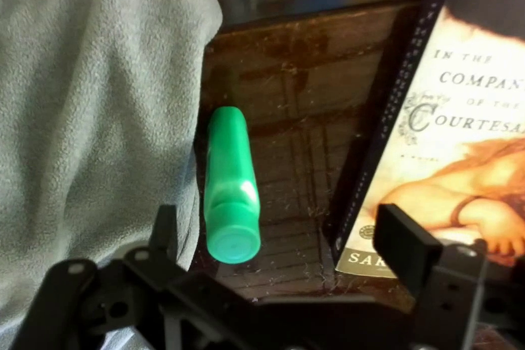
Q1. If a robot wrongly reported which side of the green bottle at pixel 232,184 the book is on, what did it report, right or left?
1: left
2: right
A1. 1

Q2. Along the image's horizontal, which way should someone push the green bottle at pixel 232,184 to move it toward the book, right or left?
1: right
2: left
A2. 1

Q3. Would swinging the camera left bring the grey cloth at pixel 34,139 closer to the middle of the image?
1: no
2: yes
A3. 2

